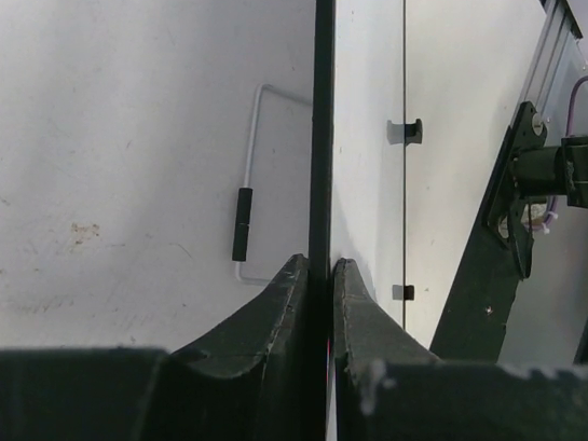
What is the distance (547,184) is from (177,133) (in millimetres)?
439

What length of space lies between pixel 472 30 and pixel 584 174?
20.9cm

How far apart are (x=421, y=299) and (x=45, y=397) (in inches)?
18.57

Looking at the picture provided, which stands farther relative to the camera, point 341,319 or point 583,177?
point 583,177

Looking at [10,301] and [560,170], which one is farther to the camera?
[560,170]

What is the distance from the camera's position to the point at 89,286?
0.292 meters

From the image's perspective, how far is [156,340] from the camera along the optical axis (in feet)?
1.039

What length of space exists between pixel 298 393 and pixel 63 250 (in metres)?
0.234

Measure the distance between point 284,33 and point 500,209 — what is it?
1.138 ft

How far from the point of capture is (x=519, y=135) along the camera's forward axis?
580 mm

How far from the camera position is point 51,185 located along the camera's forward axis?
0.280 m

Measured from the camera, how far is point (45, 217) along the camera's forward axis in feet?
0.914

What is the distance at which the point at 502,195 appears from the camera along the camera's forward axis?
1.821 feet

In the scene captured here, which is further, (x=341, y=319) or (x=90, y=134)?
(x=90, y=134)

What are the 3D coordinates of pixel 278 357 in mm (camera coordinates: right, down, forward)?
(-2, 21, 72)

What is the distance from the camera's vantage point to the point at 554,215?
638mm

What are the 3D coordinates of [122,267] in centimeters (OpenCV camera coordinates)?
(-10.6, 3.0, 30.3)

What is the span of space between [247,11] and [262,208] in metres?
0.149

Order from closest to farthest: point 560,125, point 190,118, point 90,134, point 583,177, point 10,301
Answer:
1. point 10,301
2. point 90,134
3. point 190,118
4. point 583,177
5. point 560,125

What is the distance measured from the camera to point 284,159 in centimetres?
37.4

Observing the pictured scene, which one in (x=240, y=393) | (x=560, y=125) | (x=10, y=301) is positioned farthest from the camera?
(x=560, y=125)

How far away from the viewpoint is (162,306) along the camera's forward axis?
318 mm

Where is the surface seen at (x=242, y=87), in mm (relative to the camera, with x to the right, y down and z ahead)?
(-38, -99, 350)
